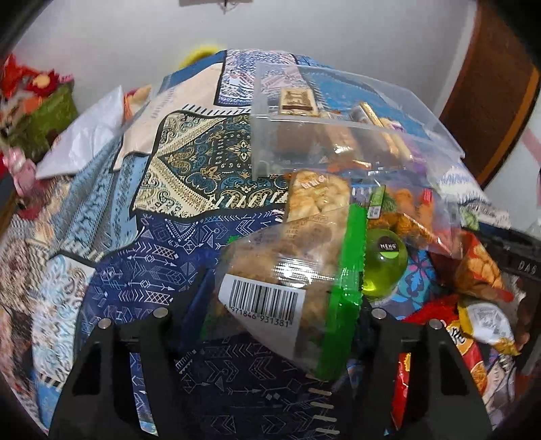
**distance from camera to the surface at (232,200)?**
about 18.7 centimetres

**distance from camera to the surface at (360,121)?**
about 23.4 centimetres

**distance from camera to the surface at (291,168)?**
about 19.6 centimetres

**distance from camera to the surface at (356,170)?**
about 20.0 centimetres

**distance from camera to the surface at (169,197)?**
about 18.9 centimetres

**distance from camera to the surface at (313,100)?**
about 19.5 centimetres

